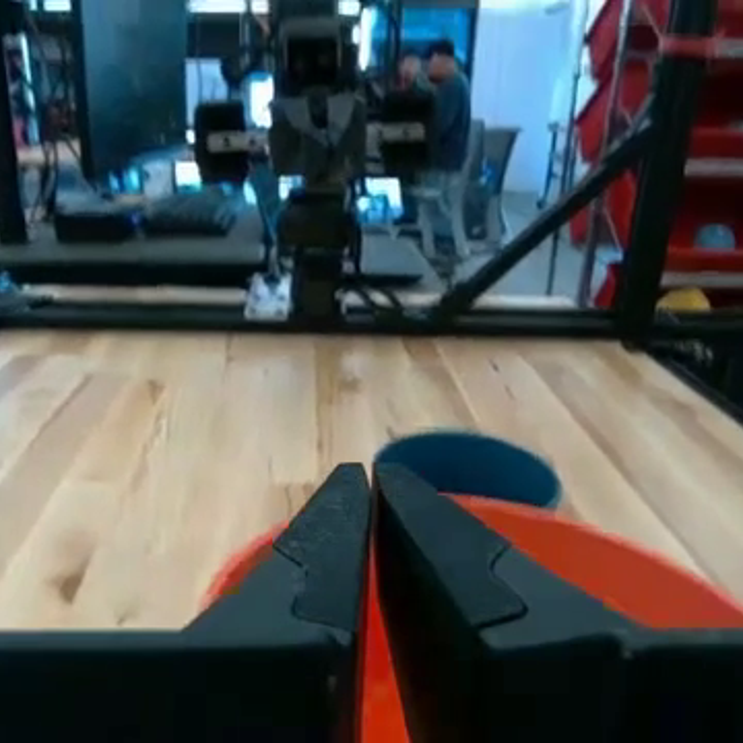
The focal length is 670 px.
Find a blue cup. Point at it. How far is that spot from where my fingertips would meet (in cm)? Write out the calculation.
Where the fingertips would meet: pixel (373, 495), depth ~ 11.0 cm
Blue cup: pixel (467, 463), depth ~ 31.8 cm
Forward = object depth - fingertip depth = 31.8 - 11.0 = 20.8 cm
Right of the fingertips ~ 6.4 cm
Down from the fingertips ~ 2.1 cm
Straight-line distance = sqrt(forward**2 + right**2 + down**2) = sqrt(20.8**2 + 6.4**2 + 2.1**2) = 21.9 cm
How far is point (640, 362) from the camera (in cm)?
70.2
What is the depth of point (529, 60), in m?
4.416
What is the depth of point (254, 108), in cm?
54.2
